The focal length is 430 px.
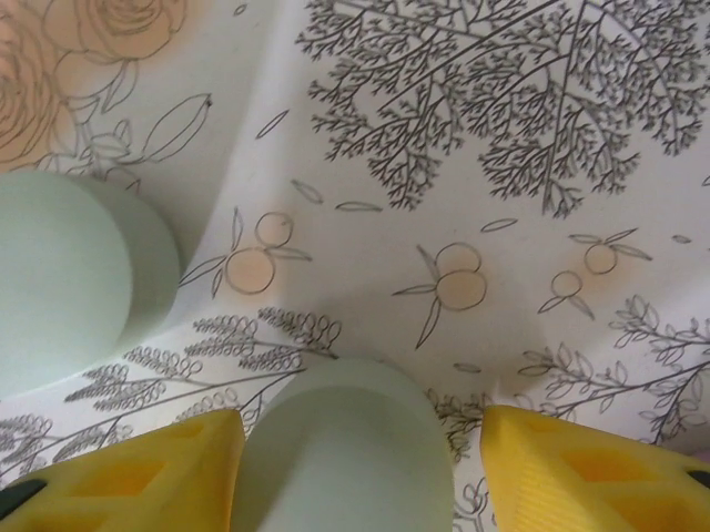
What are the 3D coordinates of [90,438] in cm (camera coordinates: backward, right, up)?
(-10.6, -6.7, -4.3)

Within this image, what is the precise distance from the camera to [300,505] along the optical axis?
0.075 metres

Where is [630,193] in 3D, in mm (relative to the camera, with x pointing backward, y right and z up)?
(-92, 58, 15)

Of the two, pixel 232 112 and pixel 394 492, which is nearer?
pixel 394 492

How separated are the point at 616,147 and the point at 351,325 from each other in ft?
0.226

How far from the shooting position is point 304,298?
99mm

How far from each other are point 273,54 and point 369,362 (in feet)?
0.235

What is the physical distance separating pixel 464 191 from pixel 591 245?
30mm

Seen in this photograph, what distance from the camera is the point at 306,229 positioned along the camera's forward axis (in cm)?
9.8

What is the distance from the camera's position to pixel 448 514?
0.079m

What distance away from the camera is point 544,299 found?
0.095 meters

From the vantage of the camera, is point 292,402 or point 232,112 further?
point 232,112

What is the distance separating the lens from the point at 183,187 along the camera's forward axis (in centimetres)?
10.0

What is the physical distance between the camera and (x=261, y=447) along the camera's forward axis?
76 millimetres

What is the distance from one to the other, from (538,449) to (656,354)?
44 mm

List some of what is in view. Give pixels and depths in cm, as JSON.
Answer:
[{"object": "pale mint charging case", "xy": [344, 454], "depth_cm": 7.5}]

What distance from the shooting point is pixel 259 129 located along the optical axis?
0.319ft
